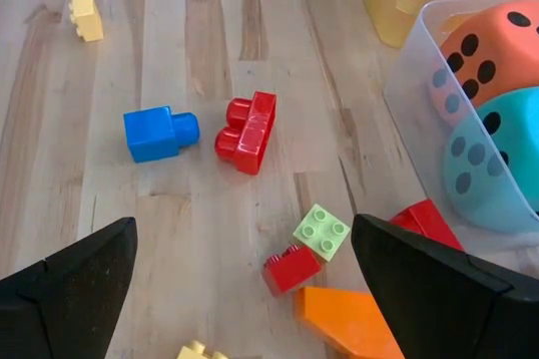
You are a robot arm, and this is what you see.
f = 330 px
**Question:** If I'm looking through this camera, how far away is the red block at column 241, row 138 in m?
**Answer:** About 0.256 m.

**Question:** From the image, estimate how long the red block at column 241, row 138 really is. I need it in m.
**Answer:** around 0.065 m

**Question:** What depth does the camera see the blue block at column 159, row 131 at in m?
**Answer:** Roughly 0.257 m.

**Question:** For a 0.031 m opening, is the blue block at column 159, row 131 narrow enough?
**Answer:** No.

